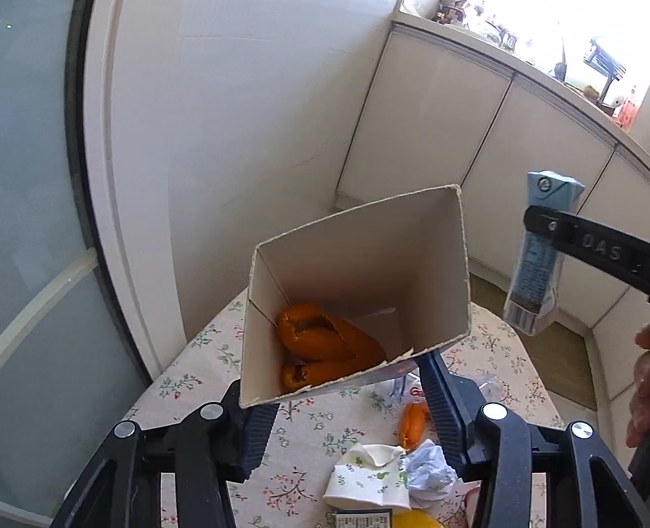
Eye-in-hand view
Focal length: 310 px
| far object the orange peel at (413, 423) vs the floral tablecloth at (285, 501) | The orange peel |
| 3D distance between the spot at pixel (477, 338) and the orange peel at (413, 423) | 23.0 cm |
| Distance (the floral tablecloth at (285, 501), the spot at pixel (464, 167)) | 96.9 cm |
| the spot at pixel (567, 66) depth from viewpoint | 77.4 cm |
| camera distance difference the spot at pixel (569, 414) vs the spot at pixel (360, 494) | 43.4 cm |
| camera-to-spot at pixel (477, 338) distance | 47.6 cm |
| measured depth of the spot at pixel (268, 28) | 37.2 cm |
